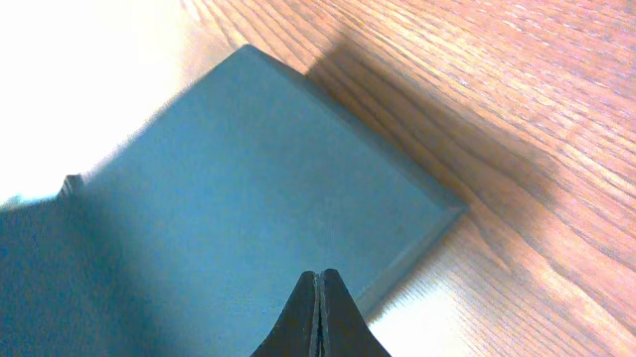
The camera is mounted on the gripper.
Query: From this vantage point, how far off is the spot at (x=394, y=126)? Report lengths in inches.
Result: 10.7
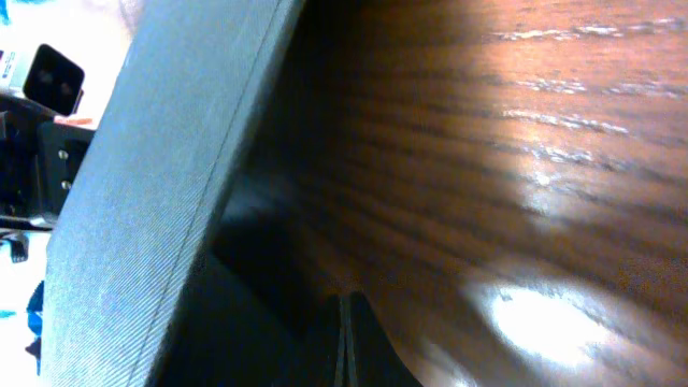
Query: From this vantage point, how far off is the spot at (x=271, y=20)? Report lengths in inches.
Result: 2.6
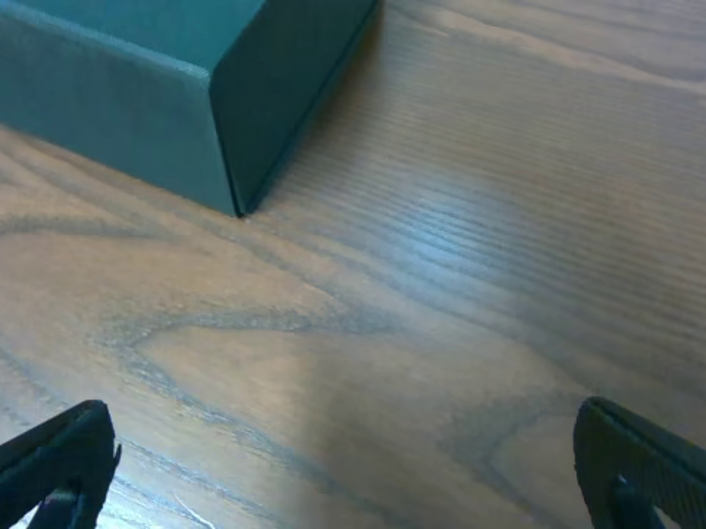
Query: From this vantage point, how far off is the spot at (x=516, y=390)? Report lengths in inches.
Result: 7.1
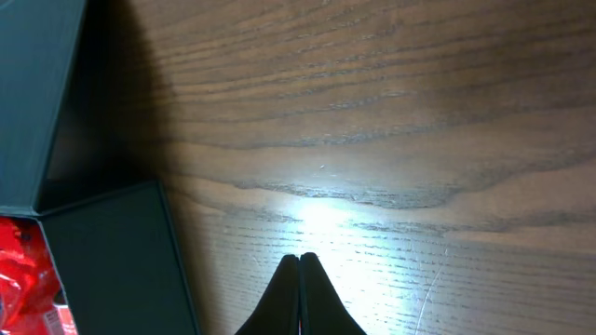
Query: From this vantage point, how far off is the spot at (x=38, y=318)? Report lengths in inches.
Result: 9.9
